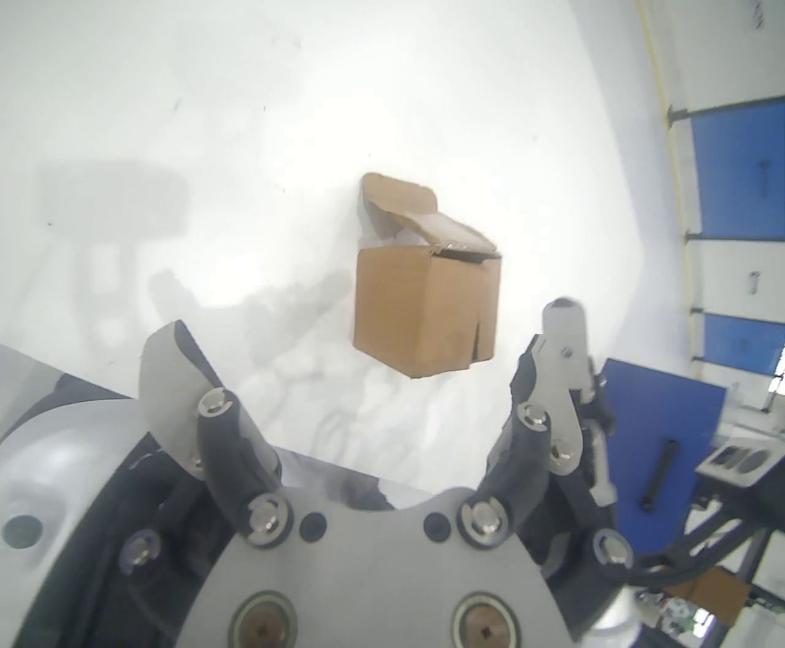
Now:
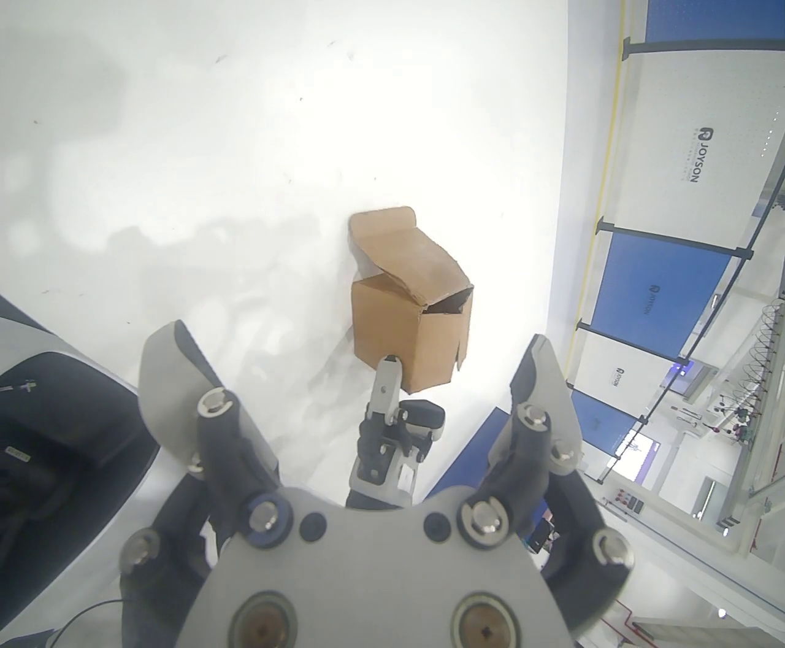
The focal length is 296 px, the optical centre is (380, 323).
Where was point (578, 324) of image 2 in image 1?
[685, 236]
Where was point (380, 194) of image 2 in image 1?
[383, 168]
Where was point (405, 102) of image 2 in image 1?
[374, 62]
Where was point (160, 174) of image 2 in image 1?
[167, 229]
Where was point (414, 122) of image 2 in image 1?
[392, 78]
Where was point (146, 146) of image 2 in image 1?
[145, 209]
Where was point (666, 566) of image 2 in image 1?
out of view
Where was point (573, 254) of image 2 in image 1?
[652, 160]
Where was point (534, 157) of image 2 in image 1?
[551, 60]
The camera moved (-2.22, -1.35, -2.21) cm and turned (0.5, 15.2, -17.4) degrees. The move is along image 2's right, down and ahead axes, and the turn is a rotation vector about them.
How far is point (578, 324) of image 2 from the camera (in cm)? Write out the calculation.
Same point in image 1: (685, 236)
Lens distortion: too large to triangulate
Estimated depth ≈ 355.7 cm
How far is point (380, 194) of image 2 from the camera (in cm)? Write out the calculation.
Same point in image 1: (383, 168)
Lens distortion: small
With the camera's turn undone = (383, 168) rotated by (-0.5, -15.2, 17.4) degrees = (351, 166)
Shift in x = 351 - 380 = -29 px
Pixels from centre = 351 - 380 = -29 px
Depth = (focal length · move right - pixels from centre · move ahead) / shift = (296 · (-2.22) - (-29) · (-2.21)) / (-29) = (-657.12 - 64.09) / (-29) = -721.21 / (-29) = 24.9 cm
